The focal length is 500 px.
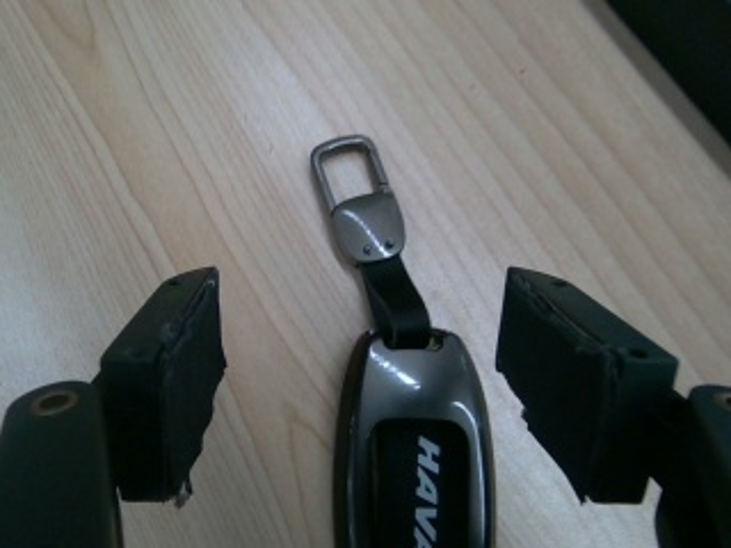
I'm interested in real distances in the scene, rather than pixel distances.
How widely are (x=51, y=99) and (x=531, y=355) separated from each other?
6.57 inches

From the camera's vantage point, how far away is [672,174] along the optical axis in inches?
6.69

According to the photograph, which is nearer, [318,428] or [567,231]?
[318,428]

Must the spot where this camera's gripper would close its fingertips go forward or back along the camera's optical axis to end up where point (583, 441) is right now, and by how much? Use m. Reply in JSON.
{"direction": "back", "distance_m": 0.037}

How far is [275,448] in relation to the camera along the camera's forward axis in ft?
0.457

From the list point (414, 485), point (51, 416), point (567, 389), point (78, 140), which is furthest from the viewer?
point (78, 140)

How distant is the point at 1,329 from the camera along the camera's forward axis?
139 mm

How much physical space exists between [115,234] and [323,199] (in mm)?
66

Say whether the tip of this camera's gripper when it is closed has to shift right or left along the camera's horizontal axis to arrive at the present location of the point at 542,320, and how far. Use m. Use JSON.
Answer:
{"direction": "right", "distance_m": 0.031}

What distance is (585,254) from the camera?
161mm

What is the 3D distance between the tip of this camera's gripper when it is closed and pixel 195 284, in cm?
3.9

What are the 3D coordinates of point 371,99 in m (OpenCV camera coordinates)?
(0.002, -0.058, 0.167)

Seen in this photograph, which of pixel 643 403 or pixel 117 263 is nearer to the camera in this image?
pixel 643 403

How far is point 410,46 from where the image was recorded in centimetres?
17.2

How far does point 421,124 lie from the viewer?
0.166m

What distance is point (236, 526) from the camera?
0.440ft

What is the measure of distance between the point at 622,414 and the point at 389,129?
0.387ft

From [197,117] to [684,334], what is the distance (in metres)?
0.167

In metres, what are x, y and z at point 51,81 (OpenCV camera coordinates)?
(-0.107, -0.066, 0.158)

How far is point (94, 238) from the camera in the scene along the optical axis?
0.148 metres

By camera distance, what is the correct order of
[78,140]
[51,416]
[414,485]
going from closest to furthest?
[51,416] → [414,485] → [78,140]

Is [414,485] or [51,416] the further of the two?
[414,485]

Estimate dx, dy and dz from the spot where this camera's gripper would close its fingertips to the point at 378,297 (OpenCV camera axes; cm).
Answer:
(0.5, -0.2, 2.6)

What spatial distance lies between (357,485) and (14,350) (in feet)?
0.354

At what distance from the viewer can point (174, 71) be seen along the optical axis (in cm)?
16.3

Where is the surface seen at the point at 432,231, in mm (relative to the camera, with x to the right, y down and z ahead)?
(21, -13, 158)

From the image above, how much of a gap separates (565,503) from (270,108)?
149 millimetres
